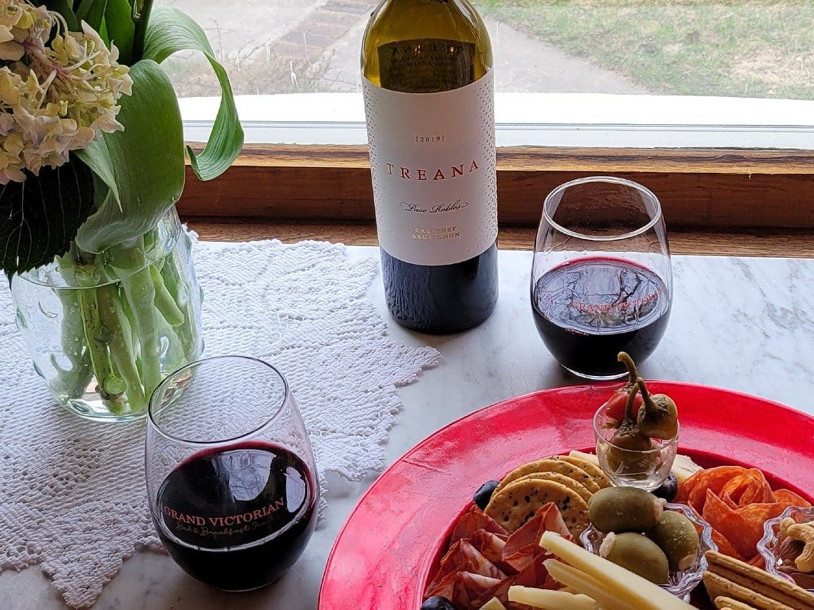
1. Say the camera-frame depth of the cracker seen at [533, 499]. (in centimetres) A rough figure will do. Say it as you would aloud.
Seventy centimetres
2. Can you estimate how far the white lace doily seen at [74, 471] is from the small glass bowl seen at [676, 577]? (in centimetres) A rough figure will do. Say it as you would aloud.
Thirty-four centimetres
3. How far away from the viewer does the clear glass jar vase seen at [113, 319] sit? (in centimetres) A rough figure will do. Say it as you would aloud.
Seventy-six centimetres
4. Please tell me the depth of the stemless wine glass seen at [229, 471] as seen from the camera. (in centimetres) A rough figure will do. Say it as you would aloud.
Sixty-five centimetres
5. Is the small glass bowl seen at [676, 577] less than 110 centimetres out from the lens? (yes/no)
Yes
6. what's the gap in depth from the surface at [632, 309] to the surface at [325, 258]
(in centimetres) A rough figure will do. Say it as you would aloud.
Nineteen centimetres
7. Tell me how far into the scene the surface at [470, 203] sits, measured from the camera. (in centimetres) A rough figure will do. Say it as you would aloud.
Eighty-one centimetres
